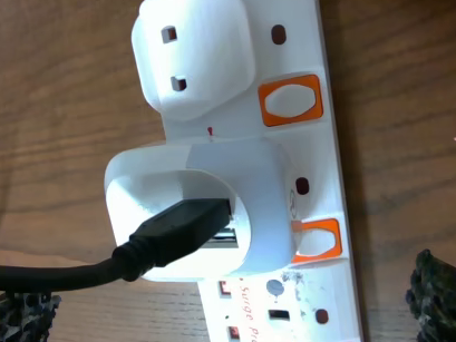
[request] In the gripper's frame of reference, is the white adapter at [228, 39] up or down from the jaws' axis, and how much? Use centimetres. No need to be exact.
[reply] up 6 centimetres
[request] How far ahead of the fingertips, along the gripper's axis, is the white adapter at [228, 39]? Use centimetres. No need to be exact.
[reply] 6 centimetres
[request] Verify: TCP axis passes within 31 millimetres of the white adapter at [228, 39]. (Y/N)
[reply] N
